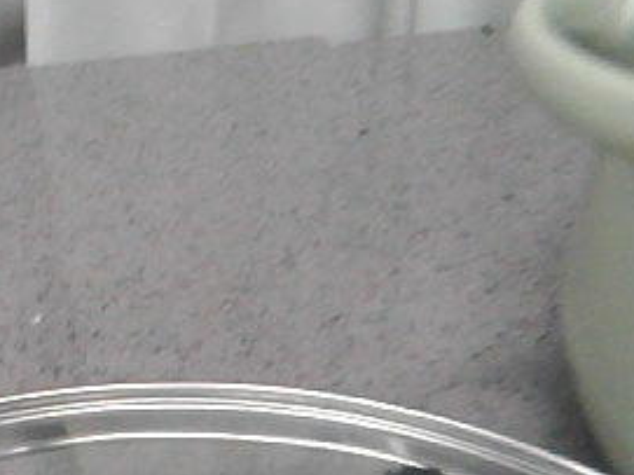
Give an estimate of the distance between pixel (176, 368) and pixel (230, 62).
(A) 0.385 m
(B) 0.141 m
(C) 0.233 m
C

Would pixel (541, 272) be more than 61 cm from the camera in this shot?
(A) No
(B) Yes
A

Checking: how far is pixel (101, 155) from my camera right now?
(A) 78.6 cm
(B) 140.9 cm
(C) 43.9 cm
C

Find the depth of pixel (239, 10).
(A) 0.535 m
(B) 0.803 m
A

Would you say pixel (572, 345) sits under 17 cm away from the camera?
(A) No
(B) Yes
A

